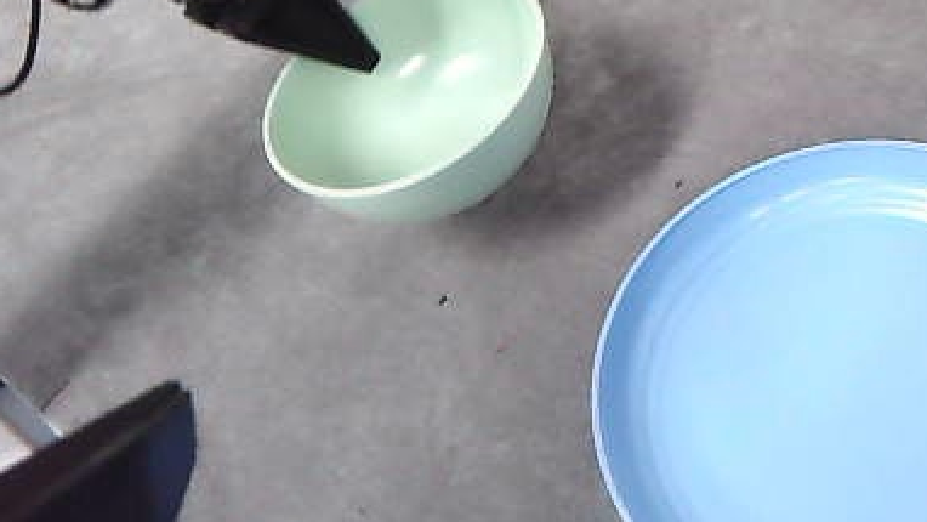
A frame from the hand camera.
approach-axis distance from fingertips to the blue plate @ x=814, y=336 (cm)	26.9
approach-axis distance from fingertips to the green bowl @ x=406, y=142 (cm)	39.9
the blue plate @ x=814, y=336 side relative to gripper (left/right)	right
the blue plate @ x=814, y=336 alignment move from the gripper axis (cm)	right by 8.6, down by 15.0
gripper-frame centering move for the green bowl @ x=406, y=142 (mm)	left by 93, down by 118
